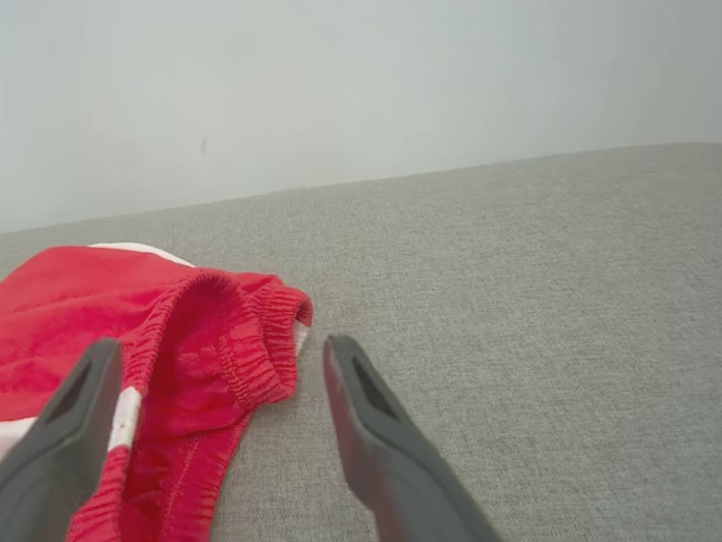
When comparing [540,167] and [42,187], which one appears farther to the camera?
[42,187]

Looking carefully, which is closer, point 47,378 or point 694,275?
point 47,378

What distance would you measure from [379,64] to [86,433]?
1.662 ft

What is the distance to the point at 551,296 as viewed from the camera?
0.851 feet

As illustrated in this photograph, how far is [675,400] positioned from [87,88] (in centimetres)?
54.5

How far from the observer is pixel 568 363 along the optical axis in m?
0.221

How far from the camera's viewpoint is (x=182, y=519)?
0.153 meters

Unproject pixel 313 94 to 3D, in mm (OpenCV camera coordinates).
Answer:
(-49, -173, 532)

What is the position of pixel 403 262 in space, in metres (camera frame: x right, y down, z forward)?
(0.022, -0.004, 0.290)

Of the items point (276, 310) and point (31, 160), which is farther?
point (31, 160)

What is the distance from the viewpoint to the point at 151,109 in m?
0.519

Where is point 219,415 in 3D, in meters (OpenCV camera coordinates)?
(-0.052, 0.054, 0.181)

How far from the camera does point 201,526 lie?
152 millimetres

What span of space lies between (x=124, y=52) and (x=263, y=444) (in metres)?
0.461

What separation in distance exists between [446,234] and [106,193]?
414 millimetres

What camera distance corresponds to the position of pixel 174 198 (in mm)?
562

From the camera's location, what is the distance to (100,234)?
1.202 ft

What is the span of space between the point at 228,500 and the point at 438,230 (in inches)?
8.21

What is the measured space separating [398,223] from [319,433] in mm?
176

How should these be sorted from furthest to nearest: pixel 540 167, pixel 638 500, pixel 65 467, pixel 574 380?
pixel 540 167 → pixel 574 380 → pixel 638 500 → pixel 65 467

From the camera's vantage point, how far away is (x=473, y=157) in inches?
22.72

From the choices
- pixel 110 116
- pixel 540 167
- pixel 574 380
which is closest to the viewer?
pixel 574 380

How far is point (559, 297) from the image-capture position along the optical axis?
259 millimetres
